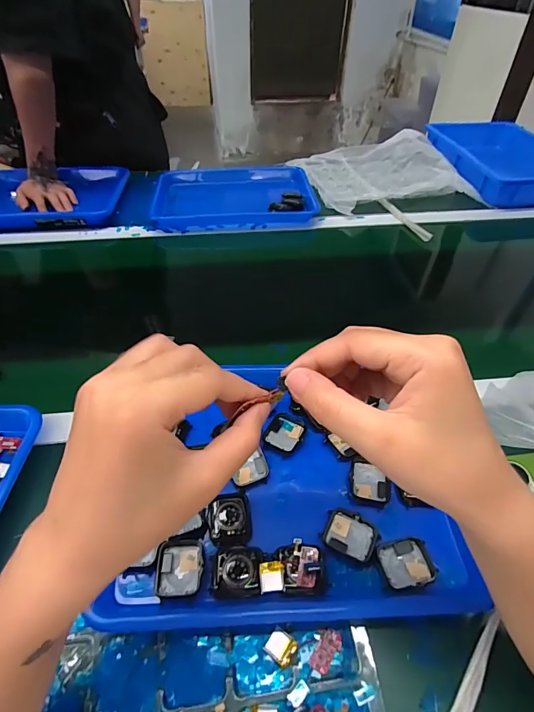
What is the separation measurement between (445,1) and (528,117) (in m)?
1.279

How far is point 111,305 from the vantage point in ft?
3.606

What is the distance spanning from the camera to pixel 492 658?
11.05 inches

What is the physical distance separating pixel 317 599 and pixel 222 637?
79 mm

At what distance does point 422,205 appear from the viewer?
2.764 feet

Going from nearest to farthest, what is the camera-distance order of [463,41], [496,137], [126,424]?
1. [126,424]
2. [496,137]
3. [463,41]

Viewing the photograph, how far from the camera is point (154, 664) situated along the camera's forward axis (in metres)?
0.289

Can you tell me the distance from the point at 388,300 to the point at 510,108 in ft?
2.798

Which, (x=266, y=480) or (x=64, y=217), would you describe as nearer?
(x=266, y=480)

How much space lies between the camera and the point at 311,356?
0.201 m

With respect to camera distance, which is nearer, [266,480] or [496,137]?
[266,480]

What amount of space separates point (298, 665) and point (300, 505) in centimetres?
11.5

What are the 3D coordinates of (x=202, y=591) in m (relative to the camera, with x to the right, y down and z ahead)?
(-0.051, 0.186, 0.304)

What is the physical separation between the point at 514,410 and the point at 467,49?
5.486ft

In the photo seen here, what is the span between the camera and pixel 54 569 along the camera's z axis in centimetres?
16.2

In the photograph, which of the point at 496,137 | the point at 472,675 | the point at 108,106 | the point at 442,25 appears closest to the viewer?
the point at 472,675

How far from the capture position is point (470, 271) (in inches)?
62.24

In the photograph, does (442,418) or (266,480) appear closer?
(442,418)

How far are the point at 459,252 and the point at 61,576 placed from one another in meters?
1.723

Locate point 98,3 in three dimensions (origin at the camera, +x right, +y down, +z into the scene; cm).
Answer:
(-32.6, -68.1, 74.6)

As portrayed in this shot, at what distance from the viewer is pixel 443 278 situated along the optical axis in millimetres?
1642

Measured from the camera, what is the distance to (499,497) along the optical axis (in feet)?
0.580

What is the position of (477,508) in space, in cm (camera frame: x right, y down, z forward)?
(9.5, 6.9, 17.4)
